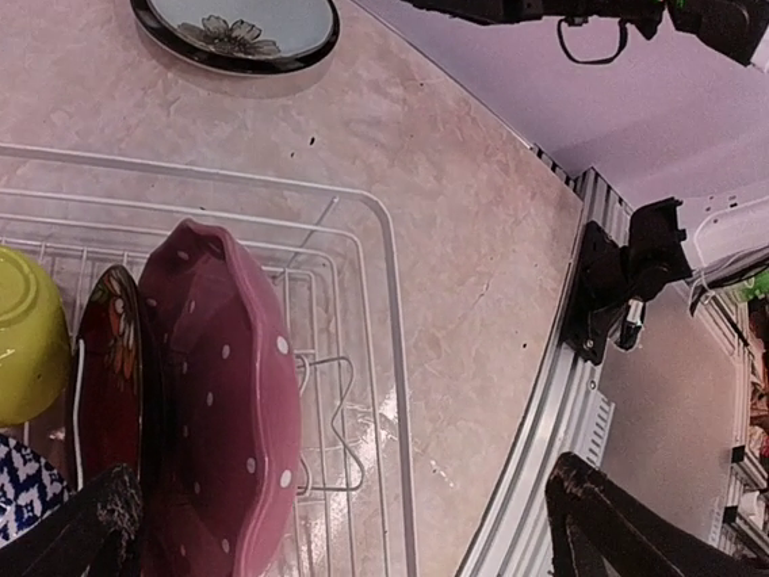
Is the end effector positioned to the left of the pink plate near (220, 508)?
Answer: No.
Should the gripper go up or down in the frame to approach the pink plate near (220, 508)?
Answer: Down.
